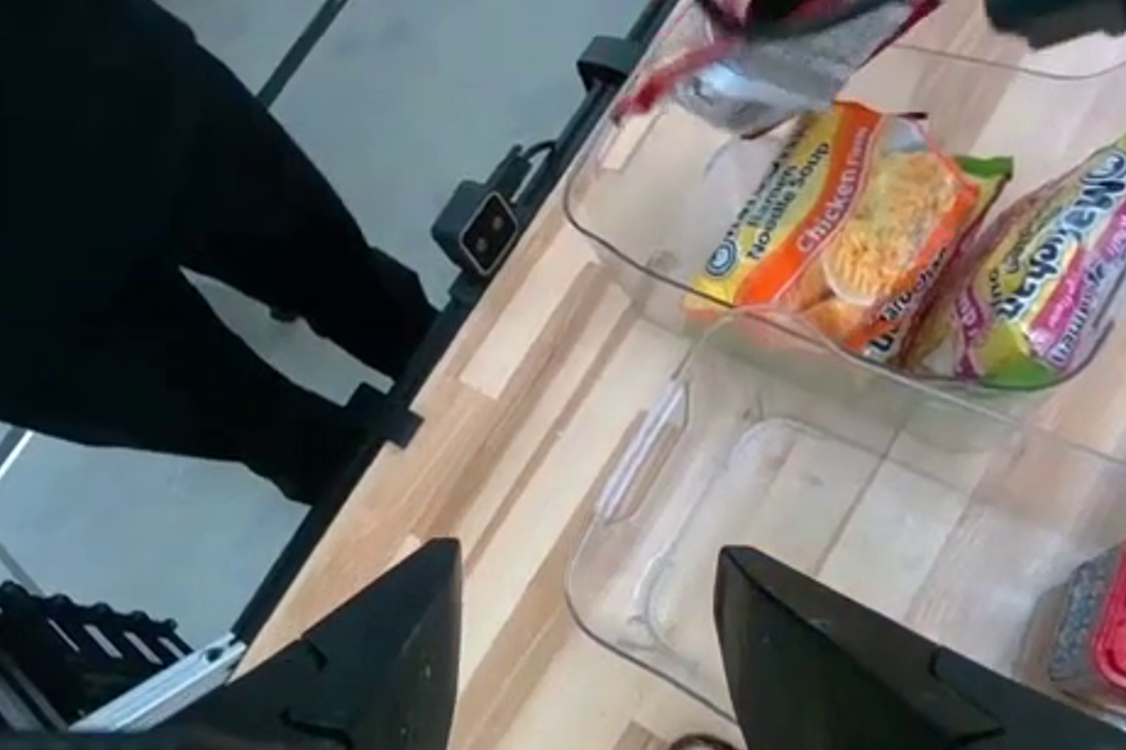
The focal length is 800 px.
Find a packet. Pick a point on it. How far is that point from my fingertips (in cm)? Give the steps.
Where the fingertips would meet: at (595, 577), depth ~ 10.9 cm
Packet: at (1014, 326), depth ~ 32.0 cm
Forward = object depth - fingertip depth = 32.0 - 10.9 = 21.1 cm
Right of the fingertips ~ 19.1 cm
Down from the fingertips ~ -6.6 cm
Distance = sqrt(forward**2 + right**2 + down**2) = sqrt(21.1**2 + 19.1**2 + (-6.6)**2) = 29.2 cm
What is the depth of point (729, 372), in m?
0.464
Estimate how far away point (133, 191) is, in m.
0.650
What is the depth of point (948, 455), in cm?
40.8
